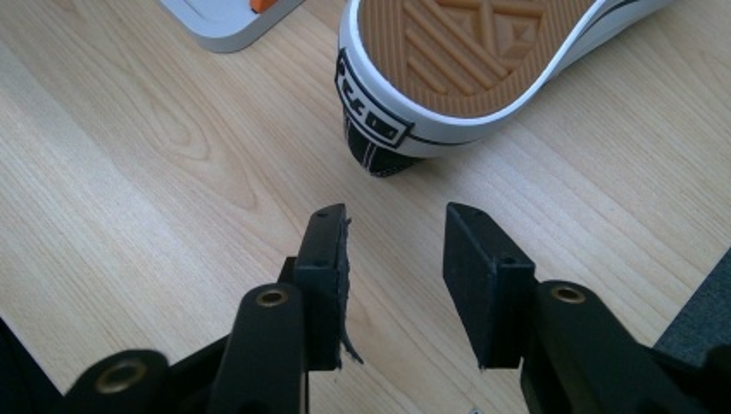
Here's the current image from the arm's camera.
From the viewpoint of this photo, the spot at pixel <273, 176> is 7 in away.
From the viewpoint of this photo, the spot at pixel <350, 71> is 5 in away.
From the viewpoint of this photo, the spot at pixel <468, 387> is 7 in away.
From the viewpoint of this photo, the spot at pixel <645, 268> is 7 in away.
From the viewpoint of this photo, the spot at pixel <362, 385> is 7 in away.
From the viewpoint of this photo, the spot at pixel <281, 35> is 8 in away.
